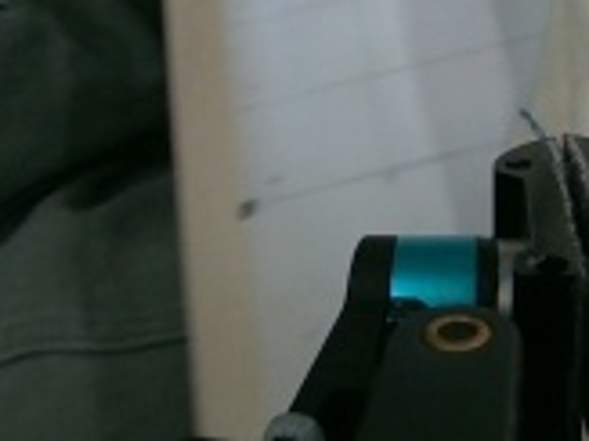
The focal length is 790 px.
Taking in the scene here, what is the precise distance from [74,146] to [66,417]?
3.37 inches

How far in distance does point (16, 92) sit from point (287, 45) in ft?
0.49

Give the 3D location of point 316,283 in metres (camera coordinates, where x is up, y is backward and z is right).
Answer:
(-0.010, -0.130, 0.004)

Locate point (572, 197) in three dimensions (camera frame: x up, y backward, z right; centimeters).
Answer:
(0.3, -9.0, 3.3)

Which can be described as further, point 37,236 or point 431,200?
point 37,236

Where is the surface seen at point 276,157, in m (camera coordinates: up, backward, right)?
(0.011, -0.141, -0.002)

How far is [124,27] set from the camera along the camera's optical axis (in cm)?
28.4

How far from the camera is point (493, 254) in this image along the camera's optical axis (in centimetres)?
8.4

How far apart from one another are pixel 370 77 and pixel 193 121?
0.03 meters

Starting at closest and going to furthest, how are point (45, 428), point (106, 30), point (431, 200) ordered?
point (431, 200), point (45, 428), point (106, 30)

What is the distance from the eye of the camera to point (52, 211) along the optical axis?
0.27 m

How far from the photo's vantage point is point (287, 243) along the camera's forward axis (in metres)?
0.13

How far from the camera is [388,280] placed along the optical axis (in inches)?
3.34

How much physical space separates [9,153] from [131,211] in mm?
42

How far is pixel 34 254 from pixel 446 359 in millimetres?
213

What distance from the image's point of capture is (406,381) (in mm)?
65

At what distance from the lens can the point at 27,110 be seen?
0.27 metres

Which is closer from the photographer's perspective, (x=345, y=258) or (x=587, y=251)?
(x=587, y=251)

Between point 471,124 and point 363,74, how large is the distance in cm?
2.3

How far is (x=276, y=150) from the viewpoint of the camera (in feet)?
0.47

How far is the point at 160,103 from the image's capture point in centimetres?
27.7

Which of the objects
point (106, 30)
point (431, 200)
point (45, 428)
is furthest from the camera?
point (106, 30)

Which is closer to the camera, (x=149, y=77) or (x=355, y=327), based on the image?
(x=355, y=327)
